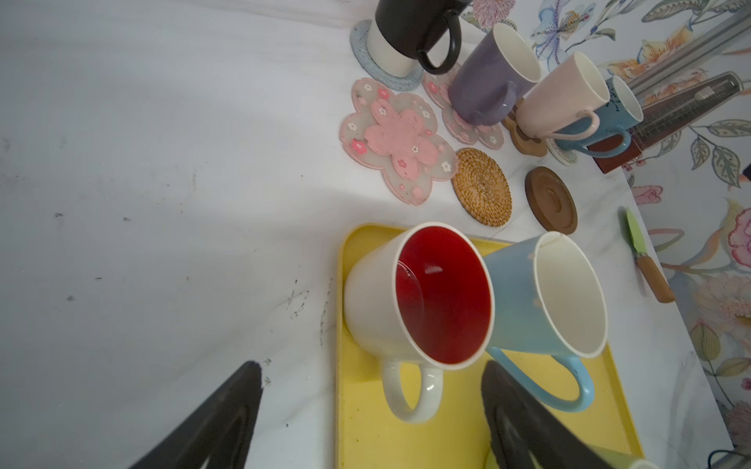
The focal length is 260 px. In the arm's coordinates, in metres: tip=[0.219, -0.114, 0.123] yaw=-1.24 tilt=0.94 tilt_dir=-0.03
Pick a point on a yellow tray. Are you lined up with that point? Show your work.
Yellow tray: at (379, 442)
Going straight down, the gripper lands at: (299, 363)
Gap right in the picture ~ 0.064 m
Gap up in the picture ~ -0.051 m
Picture right, in the arm's axes = (cos(yaw), sin(yaw)) = (cos(-1.24), sin(-1.24)) = (0.325, -0.946)
Picture up, in the arm's axes = (-sin(yaw), cos(yaw)) = (0.946, 0.325)
Move = gap right * picture right + gap up * picture up = 0.064 * (0.325, -0.946) + (-0.051) * (0.946, 0.325) = (-0.027, -0.077) m
Goal = tip + move = (0.219, -0.114) + (-0.027, -0.077) = (0.192, -0.191) m
Distance to move = sqrt((-0.027)**2 + (-0.077)**2) = 0.082 m
Lined up (within 0.02 m)? 0.082 >= 0.02, so no
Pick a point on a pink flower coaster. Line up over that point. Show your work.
Pink flower coaster: at (389, 139)
Going straight down, the gripper lands at: (299, 363)
Gap right in the picture ~ 0.081 m
Gap up in the picture ~ 0.215 m
Picture right, in the arm's axes = (cos(yaw), sin(yaw)) = (cos(-1.24), sin(-1.24)) = (0.325, -0.946)
Picture up, in the arm's axes = (-sin(yaw), cos(yaw)) = (0.946, 0.325)
Move = gap right * picture right + gap up * picture up = 0.081 * (0.325, -0.946) + 0.215 * (0.946, 0.325) = (0.230, -0.007) m
Goal = tip + move = (0.219, -0.114) + (0.230, -0.007) = (0.449, -0.121) m
Distance to move = sqrt(0.230**2 + (-0.007)**2) = 0.230 m
Lined up to begin with (within 0.02 m)? 0.230 >= 0.02, so no
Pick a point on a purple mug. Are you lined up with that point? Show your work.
Purple mug: at (499, 72)
Going straight down, the gripper lands at: (299, 363)
Gap right in the picture ~ 0.193 m
Gap up in the picture ~ 0.292 m
Picture right, in the arm's axes = (cos(yaw), sin(yaw)) = (cos(-1.24), sin(-1.24)) = (0.325, -0.946)
Picture up, in the arm's axes = (-sin(yaw), cos(yaw)) = (0.946, 0.325)
Move = gap right * picture right + gap up * picture up = 0.193 * (0.325, -0.946) + 0.292 * (0.946, 0.325) = (0.339, -0.088) m
Goal = tip + move = (0.219, -0.114) + (0.339, -0.088) = (0.558, -0.202) m
Distance to move = sqrt(0.339**2 + (-0.088)**2) = 0.350 m
Lined up (within 0.02 m)? 0.350 >= 0.02, so no
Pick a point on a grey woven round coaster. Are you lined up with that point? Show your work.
Grey woven round coaster: at (405, 83)
Going straight down, the gripper lands at: (299, 363)
Gap right in the picture ~ 0.107 m
Gap up in the picture ~ 0.306 m
Picture right, in the arm's axes = (cos(yaw), sin(yaw)) = (cos(-1.24), sin(-1.24)) = (0.325, -0.946)
Picture up, in the arm's axes = (-sin(yaw), cos(yaw)) = (0.946, 0.325)
Move = gap right * picture right + gap up * picture up = 0.107 * (0.325, -0.946) + 0.306 * (0.946, 0.325) = (0.324, -0.002) m
Goal = tip + move = (0.219, -0.114) + (0.324, -0.002) = (0.543, -0.116) m
Distance to move = sqrt(0.324**2 + (-0.002)**2) = 0.324 m
Lined up (within 0.02 m)? 0.324 >= 0.02, so no
